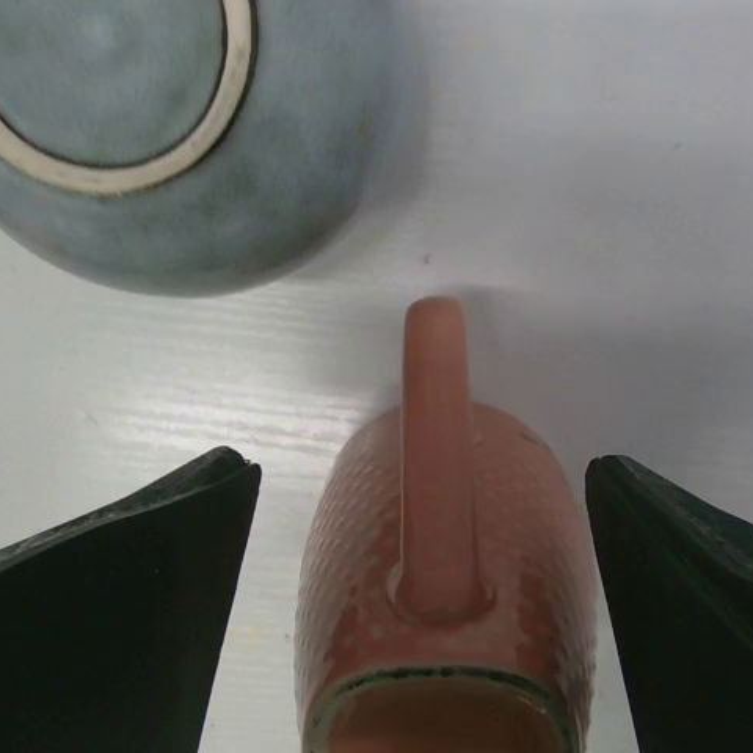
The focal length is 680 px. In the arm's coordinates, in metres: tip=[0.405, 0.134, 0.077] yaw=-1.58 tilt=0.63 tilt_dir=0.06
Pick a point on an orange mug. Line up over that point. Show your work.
Orange mug: at (443, 659)
Spot straight below the gripper: (419, 456)
Gap right in the image ≈ 0.006 m
Gap up in the image ≈ -0.022 m
Image right, in the arm's axes = (cos(yaw), sin(yaw)) = (cos(-1.58), sin(-1.58)) = (-0.009, -1.000)
Image up, in the arm's axes = (-sin(yaw), cos(yaw)) = (1.000, -0.009)
Move = gap right · image right + gap up · image up = 0.006 · (-0.009, -1.000) + (-0.022) · (1.000, -0.009) = (-0.022, -0.006) m
Target = tip + move = (0.405, 0.134) + (-0.022, -0.006) = (0.383, 0.128) m
Distance to move = √((-0.022)² + (-0.006)²) = 0.023 m
Already lined up (within 0.02 m)? 0.023 ≥ 0.02, so no
